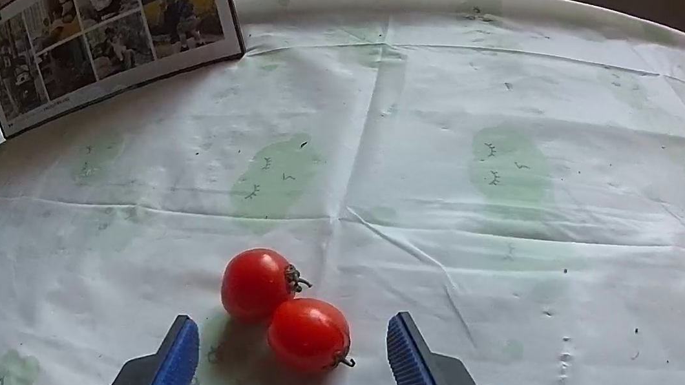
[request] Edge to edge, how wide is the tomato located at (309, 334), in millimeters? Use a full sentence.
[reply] The breadth of the tomato located at (309, 334) is about 28 mm.
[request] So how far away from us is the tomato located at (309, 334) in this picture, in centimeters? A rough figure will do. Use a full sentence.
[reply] The tomato located at (309, 334) lies at roughly 13 cm from the camera.
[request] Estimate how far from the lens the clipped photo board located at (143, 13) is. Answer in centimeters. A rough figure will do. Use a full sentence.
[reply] The depth of the clipped photo board located at (143, 13) is 32 cm.
